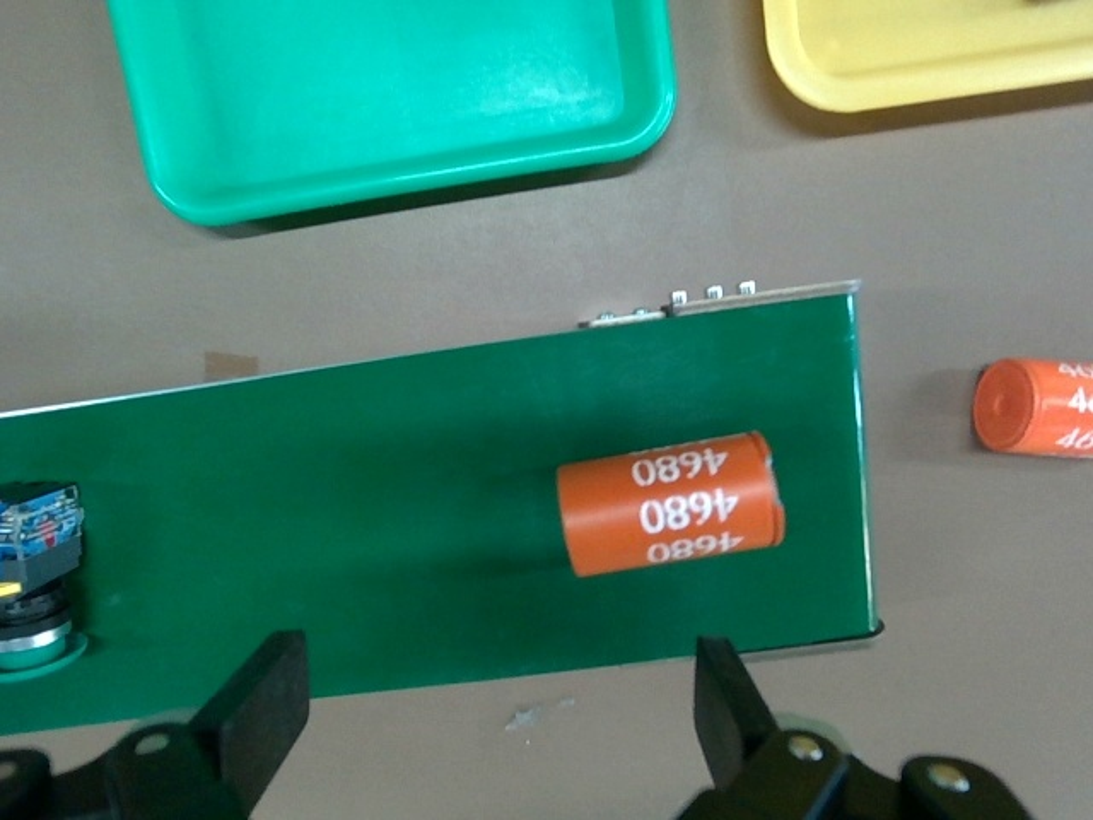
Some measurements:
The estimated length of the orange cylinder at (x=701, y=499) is three inches.
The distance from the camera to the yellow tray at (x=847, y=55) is twelve inches.
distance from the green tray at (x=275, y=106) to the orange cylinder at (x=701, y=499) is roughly eleven inches
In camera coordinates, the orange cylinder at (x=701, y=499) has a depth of ten inches.
